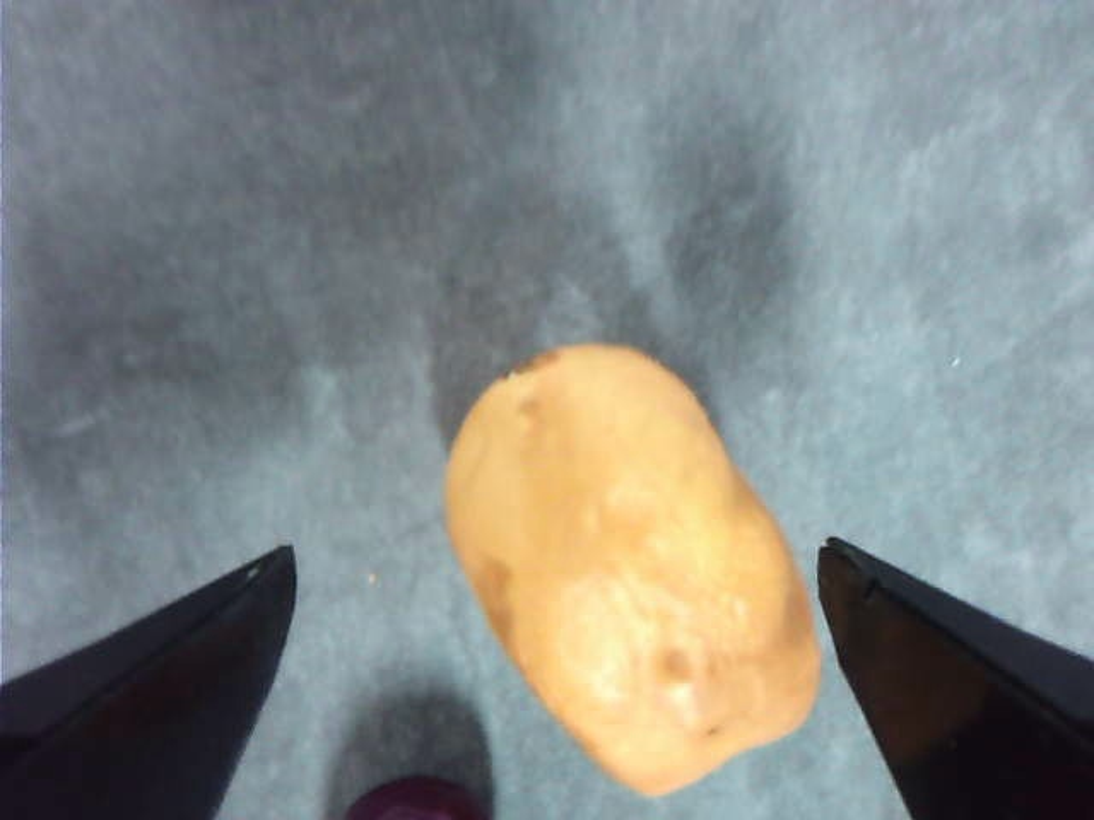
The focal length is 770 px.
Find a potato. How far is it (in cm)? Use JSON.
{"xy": [628, 564], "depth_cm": 13.1}
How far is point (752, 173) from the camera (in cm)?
19.7
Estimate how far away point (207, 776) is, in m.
0.103
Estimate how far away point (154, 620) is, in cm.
10.1
